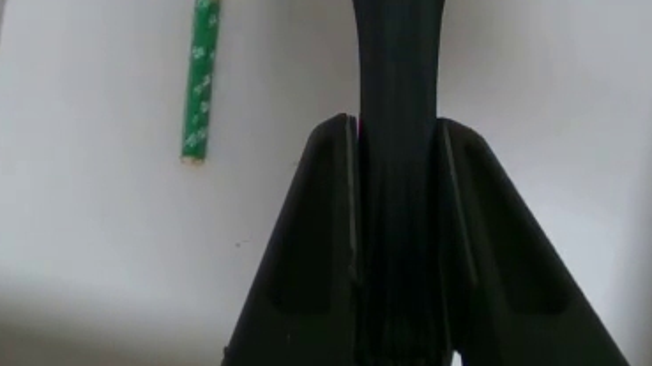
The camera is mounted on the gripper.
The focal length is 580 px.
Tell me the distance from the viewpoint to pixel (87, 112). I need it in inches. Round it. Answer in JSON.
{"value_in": 11}
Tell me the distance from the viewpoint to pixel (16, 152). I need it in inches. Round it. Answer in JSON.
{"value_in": 11}
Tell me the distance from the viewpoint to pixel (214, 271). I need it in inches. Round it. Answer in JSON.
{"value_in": 12}
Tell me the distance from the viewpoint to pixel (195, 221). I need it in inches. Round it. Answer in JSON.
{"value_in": 11}
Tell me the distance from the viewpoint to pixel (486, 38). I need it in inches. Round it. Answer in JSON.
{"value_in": 11}
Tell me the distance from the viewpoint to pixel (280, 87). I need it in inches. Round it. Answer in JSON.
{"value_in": 11}
